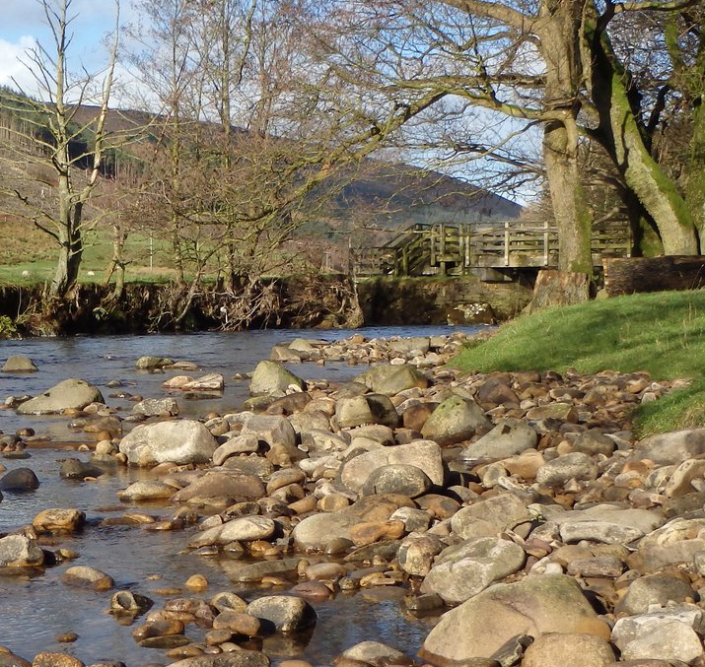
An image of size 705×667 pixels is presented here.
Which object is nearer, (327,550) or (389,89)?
(327,550)

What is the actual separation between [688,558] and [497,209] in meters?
21.7

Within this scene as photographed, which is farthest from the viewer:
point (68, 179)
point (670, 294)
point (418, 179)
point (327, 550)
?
point (68, 179)

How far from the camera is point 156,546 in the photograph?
7.29 meters

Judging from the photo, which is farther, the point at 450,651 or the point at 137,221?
the point at 137,221

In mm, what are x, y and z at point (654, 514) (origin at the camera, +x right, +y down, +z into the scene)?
(1769, 1064, 6644)

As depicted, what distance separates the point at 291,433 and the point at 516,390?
2837mm

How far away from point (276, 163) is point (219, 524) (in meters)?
11.1

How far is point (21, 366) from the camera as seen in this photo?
1808 cm

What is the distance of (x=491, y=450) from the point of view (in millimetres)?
9184

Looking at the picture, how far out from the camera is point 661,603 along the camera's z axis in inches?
208

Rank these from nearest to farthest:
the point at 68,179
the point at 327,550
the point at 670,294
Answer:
the point at 327,550, the point at 670,294, the point at 68,179

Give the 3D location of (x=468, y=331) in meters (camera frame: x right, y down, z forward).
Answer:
(2.95, -0.05, 28.89)

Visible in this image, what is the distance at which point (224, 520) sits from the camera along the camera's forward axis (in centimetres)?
770

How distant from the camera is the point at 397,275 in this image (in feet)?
120

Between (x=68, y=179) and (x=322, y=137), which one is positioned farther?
(x=68, y=179)

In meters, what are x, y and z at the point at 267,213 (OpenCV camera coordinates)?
(-1.27, -1.81, 17.34)

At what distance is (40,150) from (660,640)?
2699cm

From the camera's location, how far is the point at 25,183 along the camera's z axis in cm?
3360

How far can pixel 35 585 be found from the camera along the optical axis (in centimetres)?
644

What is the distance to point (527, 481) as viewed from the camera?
8.28 meters

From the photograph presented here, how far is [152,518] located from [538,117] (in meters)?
11.6

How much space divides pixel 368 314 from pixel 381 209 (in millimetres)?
12590
